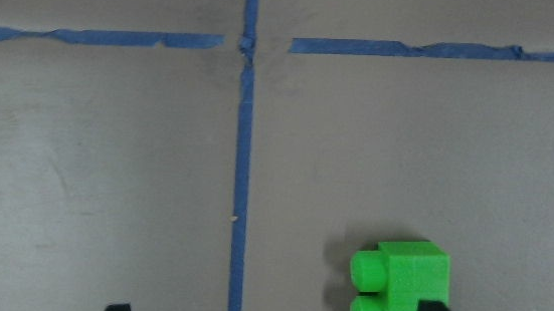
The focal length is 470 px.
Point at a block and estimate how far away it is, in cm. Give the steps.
Pixel: (397, 275)
Edges: (359, 295), (447, 295)
Size in the image = 447 − 359 = 88 px
Actual size ≈ 6.0 cm
Distance from the camera = focal length × actual size / size in the image = 470 × 6.0 / 88 = 32.0 cm
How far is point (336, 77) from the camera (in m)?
0.314
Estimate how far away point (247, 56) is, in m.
0.314
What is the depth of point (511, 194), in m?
0.317
